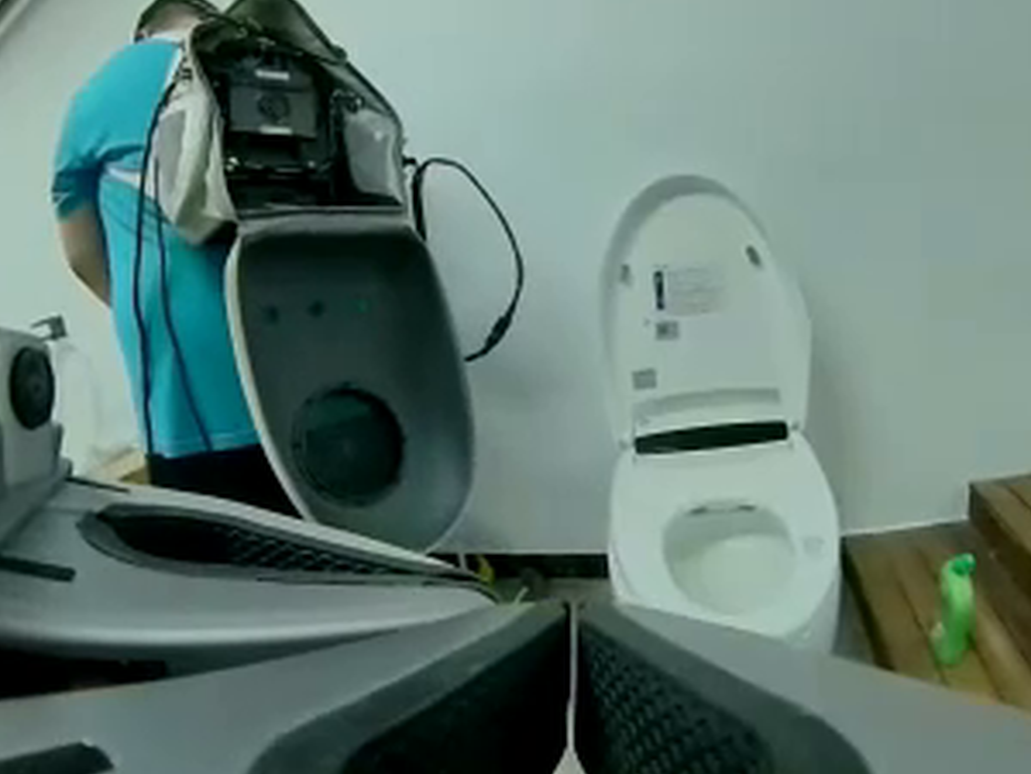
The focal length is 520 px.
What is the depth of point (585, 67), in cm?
99.6
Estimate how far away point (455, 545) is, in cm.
139.4
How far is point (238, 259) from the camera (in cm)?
53.8
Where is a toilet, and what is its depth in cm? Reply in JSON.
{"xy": [723, 507], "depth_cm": 90.8}
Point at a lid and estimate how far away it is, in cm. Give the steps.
Location: (702, 318)
Edges: (604, 314), (799, 297)
Apparent size = √((799 − 604)² + (314 − 297)²) = 196 px
Physical size ≈ 39.2 cm
Depth = focal length × physical size / apparent size = 520 × 39.2 / 196 = 104.0 cm
